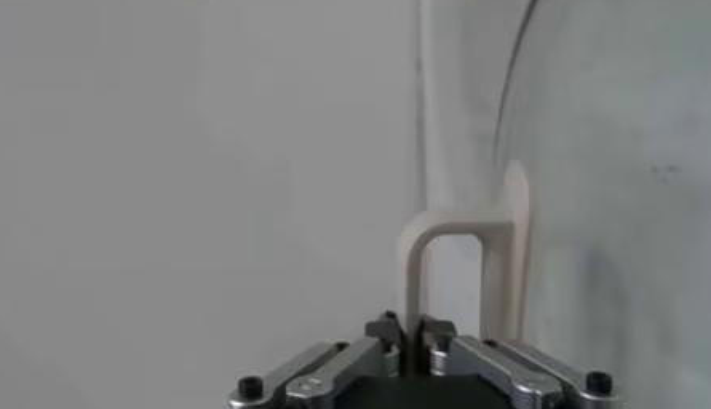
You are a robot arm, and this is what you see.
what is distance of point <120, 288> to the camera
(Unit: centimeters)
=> about 67.4 cm
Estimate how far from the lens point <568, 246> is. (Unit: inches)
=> about 9.9 in
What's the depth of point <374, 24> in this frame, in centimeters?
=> about 63.0 cm
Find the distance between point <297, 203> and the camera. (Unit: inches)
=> about 26.3 in
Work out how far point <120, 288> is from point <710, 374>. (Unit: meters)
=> about 0.659 m
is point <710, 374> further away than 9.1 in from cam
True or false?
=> false
